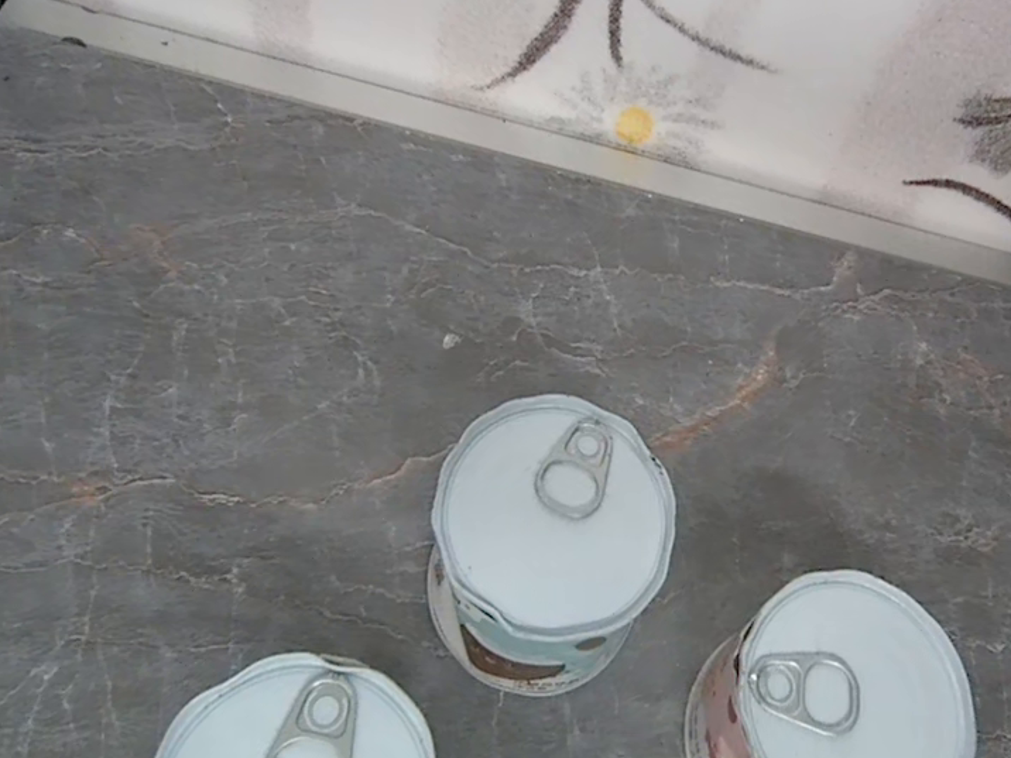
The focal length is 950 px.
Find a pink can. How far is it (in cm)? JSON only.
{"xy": [826, 727], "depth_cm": 27.5}
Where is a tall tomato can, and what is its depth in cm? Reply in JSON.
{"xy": [554, 486], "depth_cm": 29.2}
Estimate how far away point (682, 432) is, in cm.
38.1
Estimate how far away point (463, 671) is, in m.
0.32
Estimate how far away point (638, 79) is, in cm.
44.3
